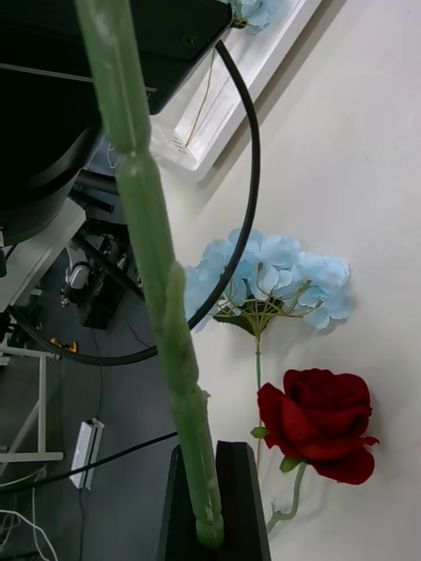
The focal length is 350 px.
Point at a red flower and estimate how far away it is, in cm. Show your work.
Position in the image: (324, 421)
Endpoints: (260, 414), (366, 431)
Apparent size = sqrt((366 - 260)^2 + (431 - 414)^2) = 107 px
Physical size: about 7.6 cm
Distance = focal length * physical size / apparent size = 350 * 7.6 / 107 = 24.9 cm
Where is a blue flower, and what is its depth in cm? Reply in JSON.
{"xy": [272, 276], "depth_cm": 31.6}
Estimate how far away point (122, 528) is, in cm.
183.9
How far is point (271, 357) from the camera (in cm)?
37.2
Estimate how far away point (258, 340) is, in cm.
35.4
